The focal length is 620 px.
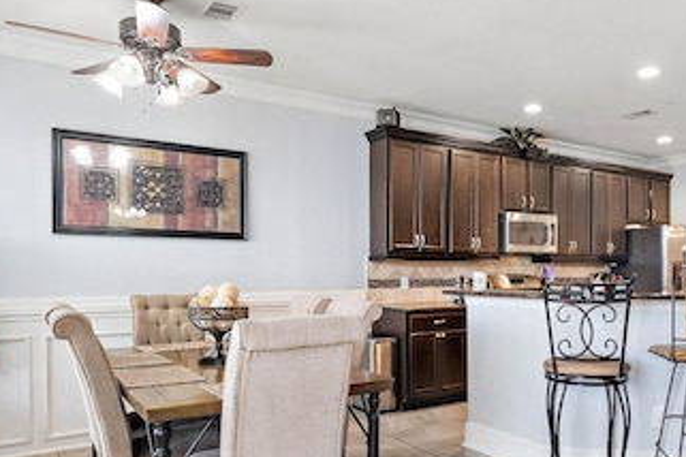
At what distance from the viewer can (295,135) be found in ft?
17.2

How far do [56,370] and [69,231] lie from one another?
0.90 m

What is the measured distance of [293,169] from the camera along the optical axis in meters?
5.22

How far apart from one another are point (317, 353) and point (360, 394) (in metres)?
0.34

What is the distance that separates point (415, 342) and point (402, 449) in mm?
1235

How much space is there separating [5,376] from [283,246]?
6.73 ft

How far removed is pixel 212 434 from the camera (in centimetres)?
268

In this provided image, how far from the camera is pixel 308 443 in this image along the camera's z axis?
2178 millimetres

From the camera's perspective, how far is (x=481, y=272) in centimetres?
616

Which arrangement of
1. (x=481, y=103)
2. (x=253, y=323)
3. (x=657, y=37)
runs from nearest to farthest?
(x=253, y=323)
(x=657, y=37)
(x=481, y=103)

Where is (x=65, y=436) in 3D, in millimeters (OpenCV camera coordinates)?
(-1769, 1361, 4252)

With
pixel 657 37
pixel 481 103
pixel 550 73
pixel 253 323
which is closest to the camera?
pixel 253 323

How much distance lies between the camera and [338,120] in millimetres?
5443

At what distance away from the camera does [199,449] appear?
2.55 m

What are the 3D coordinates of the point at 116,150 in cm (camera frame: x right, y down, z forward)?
(-152, -53, 453)

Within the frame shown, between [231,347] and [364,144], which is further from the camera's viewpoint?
[364,144]

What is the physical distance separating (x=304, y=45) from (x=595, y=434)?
9.80ft

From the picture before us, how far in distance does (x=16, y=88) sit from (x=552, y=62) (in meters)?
3.53

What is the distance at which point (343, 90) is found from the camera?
5134mm

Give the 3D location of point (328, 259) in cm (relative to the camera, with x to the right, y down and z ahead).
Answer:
(-10, 27, 534)

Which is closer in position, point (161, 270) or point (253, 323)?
point (253, 323)

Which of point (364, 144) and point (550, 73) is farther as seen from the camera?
point (364, 144)

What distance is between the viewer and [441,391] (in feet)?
16.8
